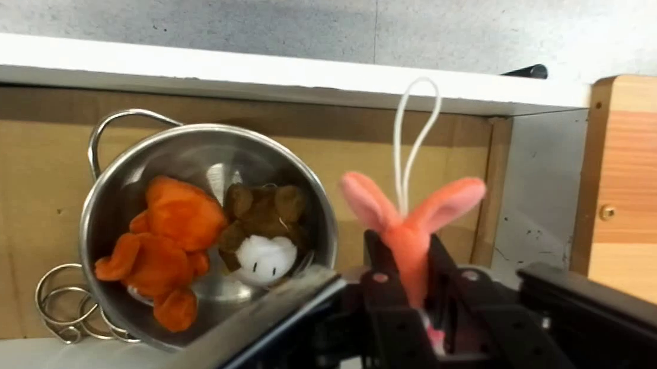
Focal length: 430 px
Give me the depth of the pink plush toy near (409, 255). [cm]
14.5 cm
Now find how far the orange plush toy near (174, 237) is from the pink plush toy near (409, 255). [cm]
13.2 cm
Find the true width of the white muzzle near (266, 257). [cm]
3.0 cm
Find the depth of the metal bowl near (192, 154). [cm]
23.7 cm
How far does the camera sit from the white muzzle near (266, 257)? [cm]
23.1 cm
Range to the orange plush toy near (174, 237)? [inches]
8.8 in
